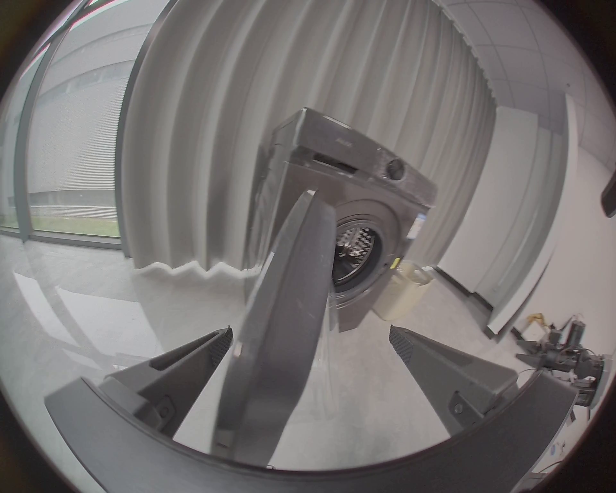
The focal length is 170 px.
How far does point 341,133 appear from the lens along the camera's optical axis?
31.8 cm

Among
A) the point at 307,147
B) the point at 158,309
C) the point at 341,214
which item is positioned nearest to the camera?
the point at 307,147

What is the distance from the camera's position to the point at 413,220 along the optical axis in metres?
0.56

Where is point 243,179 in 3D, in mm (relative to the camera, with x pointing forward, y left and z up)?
(757, 313, 330)

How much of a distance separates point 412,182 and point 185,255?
46.13 inches

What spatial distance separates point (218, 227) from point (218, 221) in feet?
0.12

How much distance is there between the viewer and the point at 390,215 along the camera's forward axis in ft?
1.66

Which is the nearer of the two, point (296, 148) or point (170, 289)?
point (296, 148)

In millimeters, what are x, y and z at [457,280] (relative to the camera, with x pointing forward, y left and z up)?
(1894, -2211, -510)

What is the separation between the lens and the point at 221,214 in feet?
2.71

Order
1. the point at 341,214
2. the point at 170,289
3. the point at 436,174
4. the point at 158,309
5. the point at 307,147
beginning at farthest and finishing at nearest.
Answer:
the point at 436,174 > the point at 170,289 > the point at 158,309 > the point at 341,214 > the point at 307,147

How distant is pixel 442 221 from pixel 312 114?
2106mm

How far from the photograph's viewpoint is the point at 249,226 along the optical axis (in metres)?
0.86

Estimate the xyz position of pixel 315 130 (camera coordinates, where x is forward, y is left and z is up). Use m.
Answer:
(0.299, -0.017, 0.237)

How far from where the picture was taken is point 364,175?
1.271ft

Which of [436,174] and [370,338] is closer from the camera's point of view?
[370,338]

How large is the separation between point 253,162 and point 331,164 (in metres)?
0.52

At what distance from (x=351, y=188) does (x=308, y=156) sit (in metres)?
0.14

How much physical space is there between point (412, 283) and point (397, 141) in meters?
0.92

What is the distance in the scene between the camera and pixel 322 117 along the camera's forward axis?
0.29 meters

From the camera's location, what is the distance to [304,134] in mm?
296

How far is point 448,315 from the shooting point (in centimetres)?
123.2
